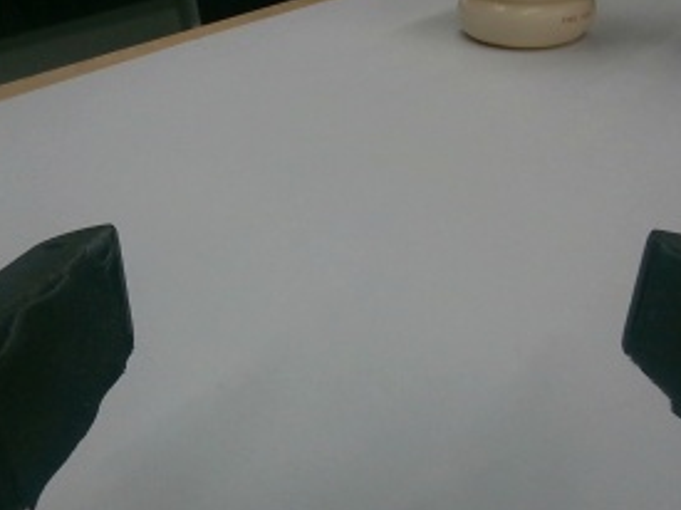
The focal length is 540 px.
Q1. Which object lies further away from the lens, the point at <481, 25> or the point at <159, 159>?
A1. The point at <481, 25>

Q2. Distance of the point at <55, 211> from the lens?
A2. ~26.1 centimetres

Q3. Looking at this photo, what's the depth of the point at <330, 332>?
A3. ~19.0 centimetres

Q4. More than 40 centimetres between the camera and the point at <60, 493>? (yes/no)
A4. No

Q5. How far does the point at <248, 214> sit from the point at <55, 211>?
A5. ~9.6 centimetres

